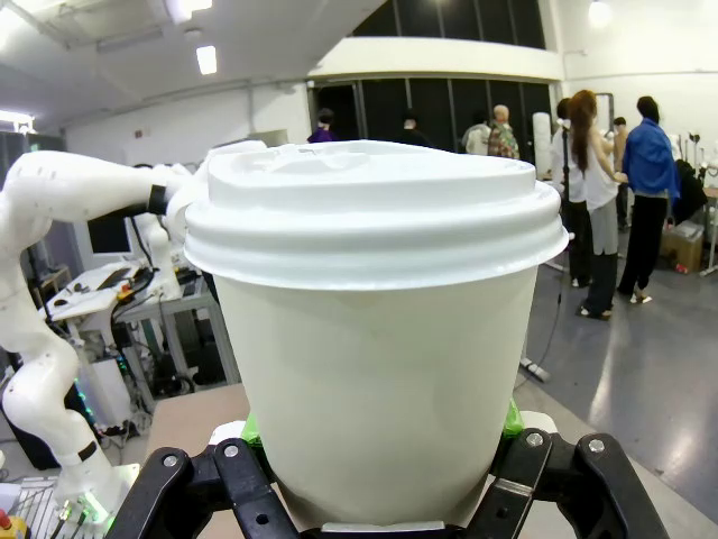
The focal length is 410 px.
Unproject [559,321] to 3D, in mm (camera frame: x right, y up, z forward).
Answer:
(1521, -326, 2850)

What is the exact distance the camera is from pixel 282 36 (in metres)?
3.556

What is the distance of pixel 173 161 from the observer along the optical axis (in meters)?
5.679

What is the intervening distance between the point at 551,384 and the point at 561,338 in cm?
57.5

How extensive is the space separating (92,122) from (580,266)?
22.166 ft

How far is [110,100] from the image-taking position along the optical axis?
4449mm

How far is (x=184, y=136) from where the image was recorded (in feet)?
18.496

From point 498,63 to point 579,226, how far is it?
4.818 meters

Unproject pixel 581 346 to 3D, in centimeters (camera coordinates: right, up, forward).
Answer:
(151.0, -45.9, 247.2)

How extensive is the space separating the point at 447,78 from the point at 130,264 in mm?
5822

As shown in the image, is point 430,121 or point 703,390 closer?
point 703,390

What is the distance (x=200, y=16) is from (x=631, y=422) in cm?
391.8

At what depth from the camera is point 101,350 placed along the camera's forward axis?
2096 millimetres

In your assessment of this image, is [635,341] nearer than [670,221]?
Yes

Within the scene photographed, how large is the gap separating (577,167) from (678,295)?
5.226 ft

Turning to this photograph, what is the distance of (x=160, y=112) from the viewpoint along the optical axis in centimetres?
543.0

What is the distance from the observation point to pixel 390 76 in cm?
610.6

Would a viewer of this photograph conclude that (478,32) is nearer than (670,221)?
No

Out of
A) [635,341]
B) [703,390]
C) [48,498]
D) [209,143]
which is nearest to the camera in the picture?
[48,498]

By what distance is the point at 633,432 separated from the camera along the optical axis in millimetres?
1623

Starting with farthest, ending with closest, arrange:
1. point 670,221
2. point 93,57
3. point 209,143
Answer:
point 209,143, point 670,221, point 93,57

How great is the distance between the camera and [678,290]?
9.766 feet

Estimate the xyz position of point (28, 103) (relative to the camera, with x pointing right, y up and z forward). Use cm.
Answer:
(-377.3, 199.5, 322.9)
